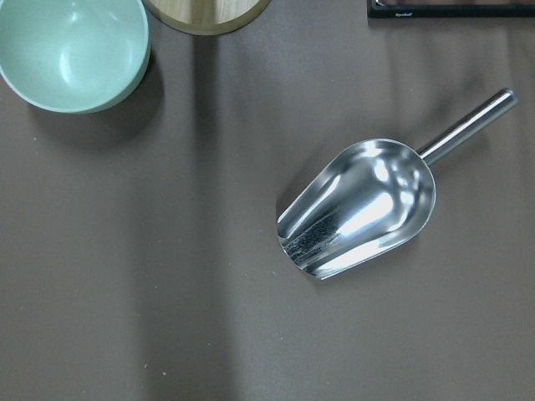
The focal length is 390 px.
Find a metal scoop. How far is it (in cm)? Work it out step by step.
Pixel: (370, 200)
Edge pixels: (382, 138), (425, 224)
Size in pixels = √((425 - 382)² + (224 - 138)²) = 96 px
Actual size ≈ 8.5 cm
Depth = focal length · actual size / size in pixels = 390 · 8.5 / 96 = 34.5 cm
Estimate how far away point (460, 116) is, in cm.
38.4
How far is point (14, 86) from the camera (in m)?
0.329
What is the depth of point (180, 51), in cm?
38.7
